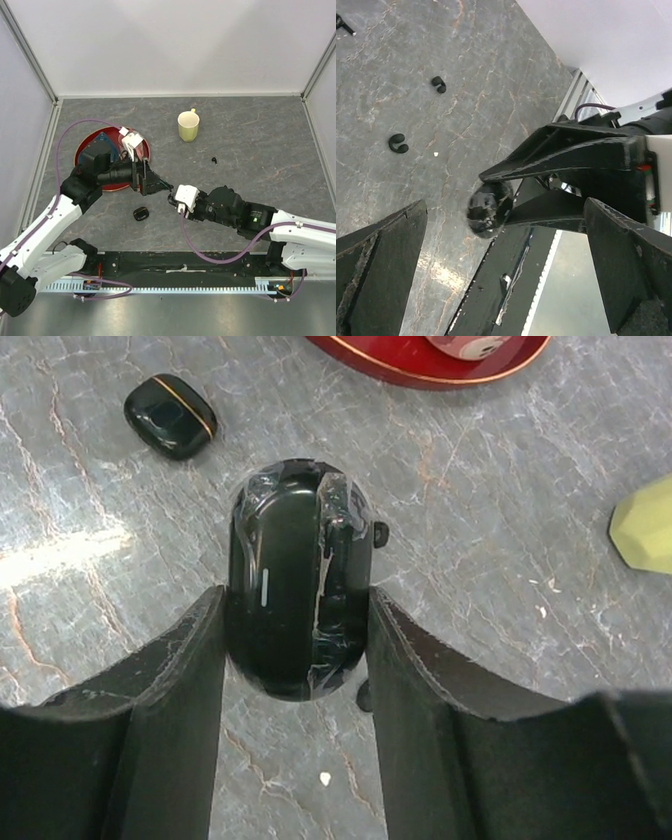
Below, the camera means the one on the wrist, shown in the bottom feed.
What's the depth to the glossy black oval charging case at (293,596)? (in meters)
~0.13m
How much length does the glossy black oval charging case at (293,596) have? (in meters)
~0.06m
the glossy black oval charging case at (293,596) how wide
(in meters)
~0.04m
